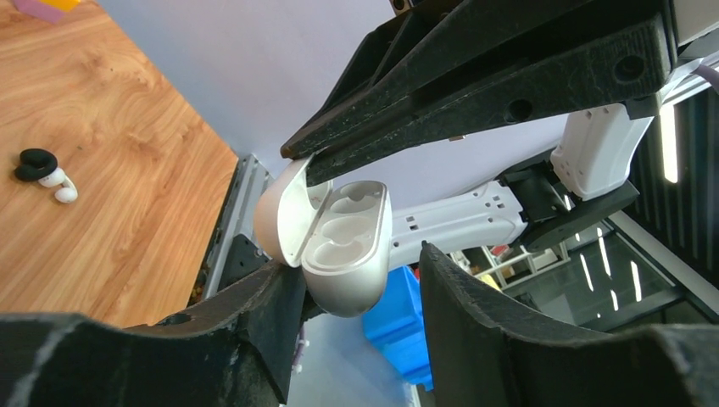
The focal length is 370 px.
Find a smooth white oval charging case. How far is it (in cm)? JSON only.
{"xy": [323, 229], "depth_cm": 12.2}
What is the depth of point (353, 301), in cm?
10.4
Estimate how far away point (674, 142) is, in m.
2.974
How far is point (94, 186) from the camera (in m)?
0.312
